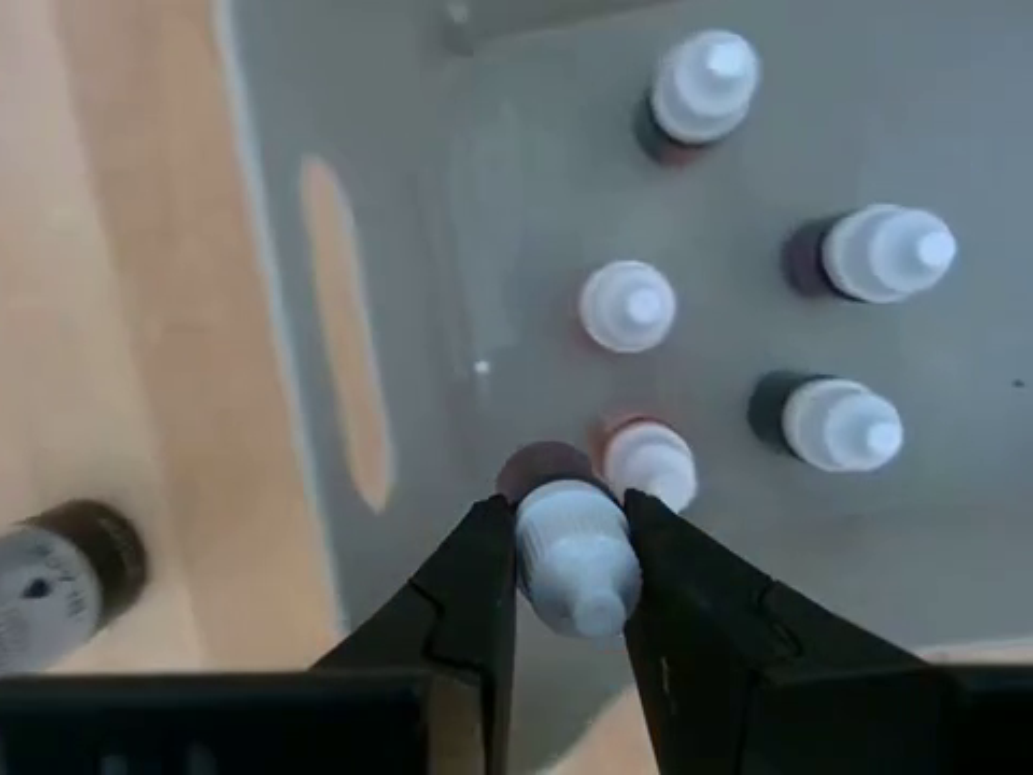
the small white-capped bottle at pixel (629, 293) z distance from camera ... 14.6 centimetres
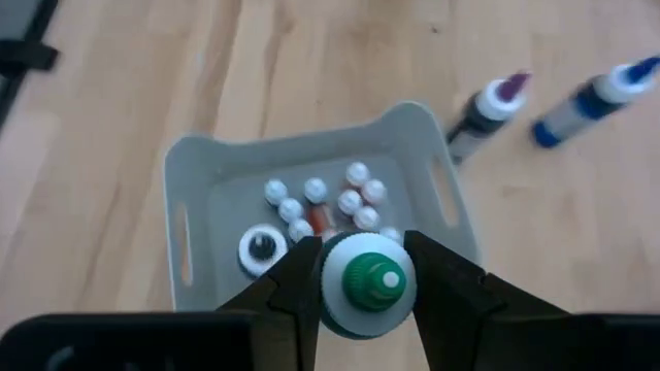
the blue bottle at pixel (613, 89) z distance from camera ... 25.9 centimetres
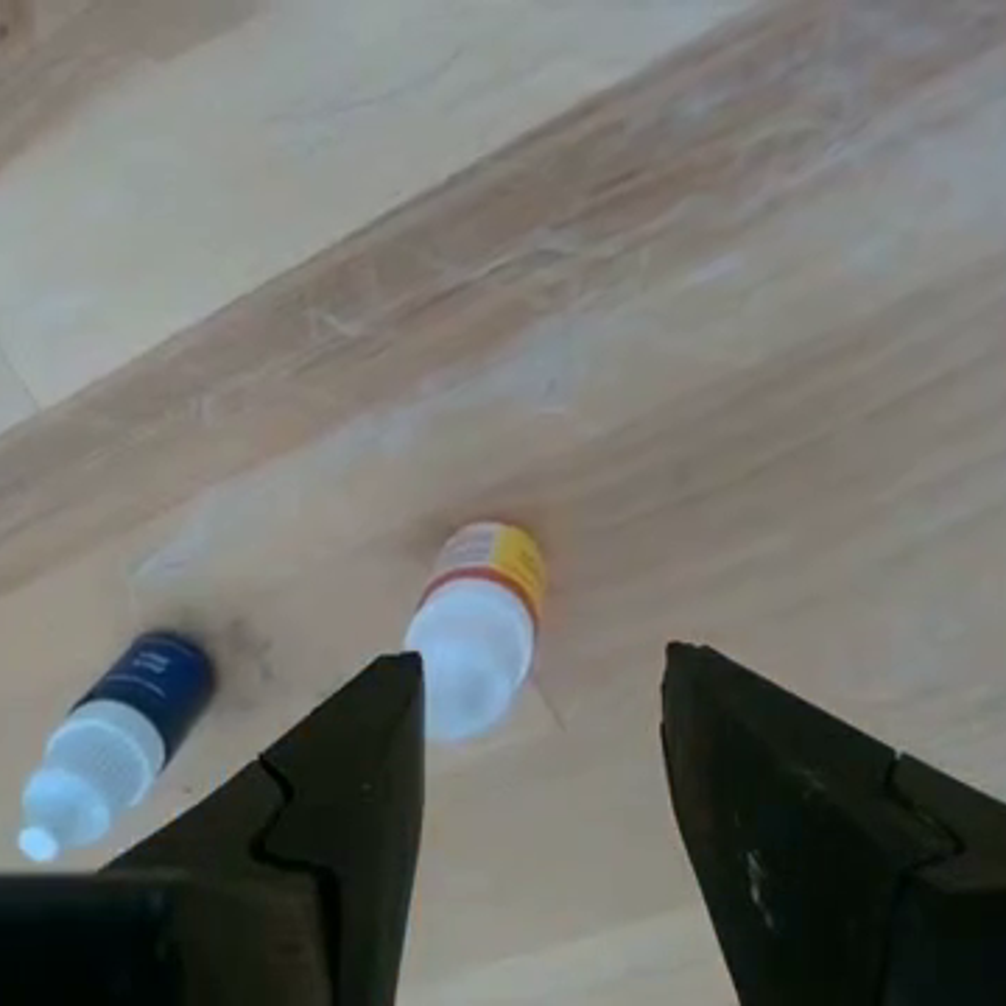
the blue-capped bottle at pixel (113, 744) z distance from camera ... 14.2 centimetres
